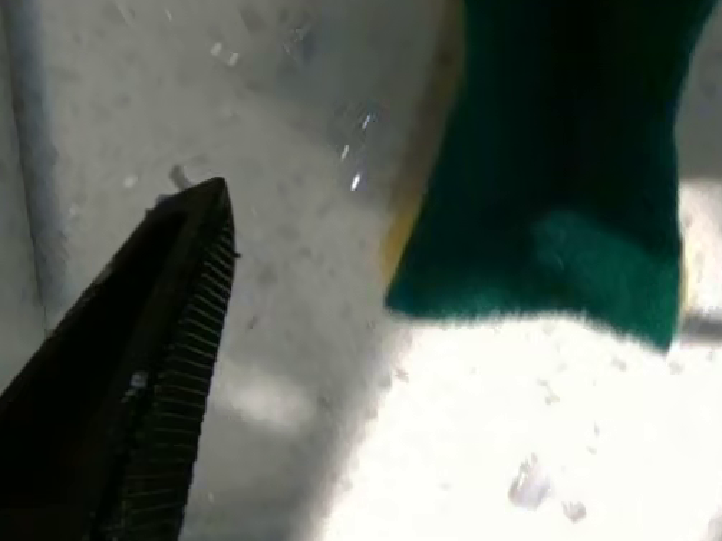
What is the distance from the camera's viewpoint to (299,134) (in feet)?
0.513

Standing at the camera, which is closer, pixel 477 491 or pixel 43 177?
pixel 43 177

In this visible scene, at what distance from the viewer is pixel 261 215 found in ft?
0.542

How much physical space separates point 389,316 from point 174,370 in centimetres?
8.2

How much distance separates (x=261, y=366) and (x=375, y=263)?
3.2cm

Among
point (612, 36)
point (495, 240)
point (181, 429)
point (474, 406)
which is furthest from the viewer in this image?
point (474, 406)

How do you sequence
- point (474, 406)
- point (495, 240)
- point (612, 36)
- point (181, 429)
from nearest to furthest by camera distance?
point (181, 429) < point (612, 36) < point (495, 240) < point (474, 406)

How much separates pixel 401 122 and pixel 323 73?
0.015m

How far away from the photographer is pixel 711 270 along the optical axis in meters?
0.170

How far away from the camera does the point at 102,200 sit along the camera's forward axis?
164mm

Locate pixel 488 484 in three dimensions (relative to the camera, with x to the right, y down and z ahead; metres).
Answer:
(0.028, 0.045, 0.198)

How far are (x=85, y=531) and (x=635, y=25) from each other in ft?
0.324

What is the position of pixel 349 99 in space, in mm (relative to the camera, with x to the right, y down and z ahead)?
(-1, -28, 153)

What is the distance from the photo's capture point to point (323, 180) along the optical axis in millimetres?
161

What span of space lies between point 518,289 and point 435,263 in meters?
0.016

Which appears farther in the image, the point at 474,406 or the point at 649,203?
the point at 474,406

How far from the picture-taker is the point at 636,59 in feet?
0.436

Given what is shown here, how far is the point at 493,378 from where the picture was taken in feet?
0.602

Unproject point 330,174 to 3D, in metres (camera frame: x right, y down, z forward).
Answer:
(-0.004, -0.016, 0.160)

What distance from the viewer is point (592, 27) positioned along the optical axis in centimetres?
13.2

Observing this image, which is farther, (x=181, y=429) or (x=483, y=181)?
(x=483, y=181)

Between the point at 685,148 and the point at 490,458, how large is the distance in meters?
0.077

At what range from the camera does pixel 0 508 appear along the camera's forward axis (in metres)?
0.078
